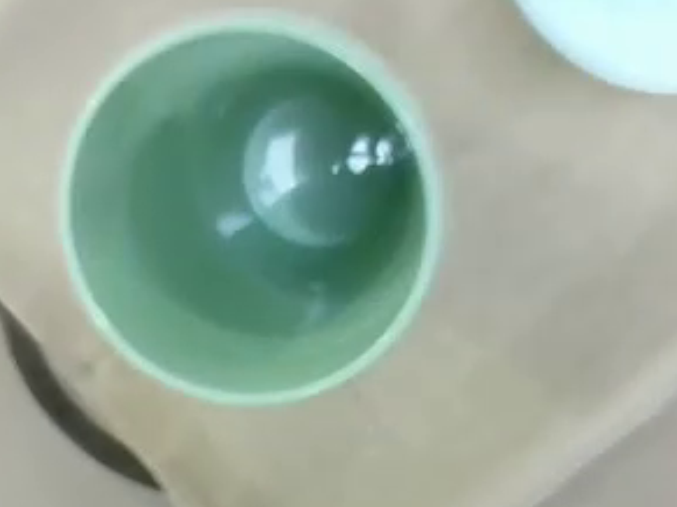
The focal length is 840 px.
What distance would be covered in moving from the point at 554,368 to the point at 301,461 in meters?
0.118

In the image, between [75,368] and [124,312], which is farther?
[75,368]

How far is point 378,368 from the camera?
357mm

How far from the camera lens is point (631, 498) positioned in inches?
14.28

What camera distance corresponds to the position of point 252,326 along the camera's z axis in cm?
26.2

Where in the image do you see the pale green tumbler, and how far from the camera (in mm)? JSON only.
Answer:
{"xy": [252, 208], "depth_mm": 346}

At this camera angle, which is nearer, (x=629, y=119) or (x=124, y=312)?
(x=124, y=312)

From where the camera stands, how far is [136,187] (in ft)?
0.743

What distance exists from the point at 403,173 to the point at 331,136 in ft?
0.105

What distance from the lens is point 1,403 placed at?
1.236ft

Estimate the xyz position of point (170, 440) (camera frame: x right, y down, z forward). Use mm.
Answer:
(-74, 83, 365)

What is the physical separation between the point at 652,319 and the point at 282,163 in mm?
164

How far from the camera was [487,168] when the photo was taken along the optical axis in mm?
339

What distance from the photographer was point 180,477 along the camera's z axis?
1.191 ft

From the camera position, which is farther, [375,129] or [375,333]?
[375,129]

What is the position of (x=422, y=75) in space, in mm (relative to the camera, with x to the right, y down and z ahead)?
(34, -71, 335)

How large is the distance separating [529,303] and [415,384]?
5.9 centimetres

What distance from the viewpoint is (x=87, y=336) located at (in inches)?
14.20
